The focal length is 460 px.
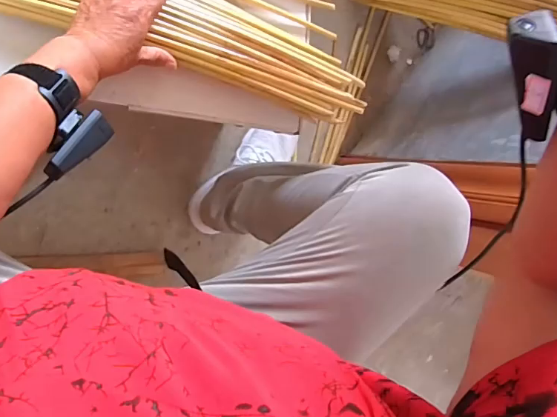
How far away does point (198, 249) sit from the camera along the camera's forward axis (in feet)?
2.603

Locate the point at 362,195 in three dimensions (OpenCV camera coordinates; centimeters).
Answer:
(8.3, -1.1, 44.4)

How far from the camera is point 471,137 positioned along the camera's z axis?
0.706m

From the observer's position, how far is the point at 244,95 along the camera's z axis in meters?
0.542

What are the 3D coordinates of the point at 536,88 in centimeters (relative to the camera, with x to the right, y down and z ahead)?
(14.5, -5.7, 21.5)

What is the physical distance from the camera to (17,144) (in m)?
0.280

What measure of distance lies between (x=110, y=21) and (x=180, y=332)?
0.991 ft

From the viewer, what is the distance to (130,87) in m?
0.486

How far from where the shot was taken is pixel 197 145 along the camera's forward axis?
769mm

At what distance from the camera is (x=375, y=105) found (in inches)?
37.27

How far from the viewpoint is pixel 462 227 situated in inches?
17.17

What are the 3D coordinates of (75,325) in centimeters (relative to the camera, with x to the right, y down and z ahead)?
(-9.7, 6.1, 20.6)

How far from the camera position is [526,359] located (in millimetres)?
249
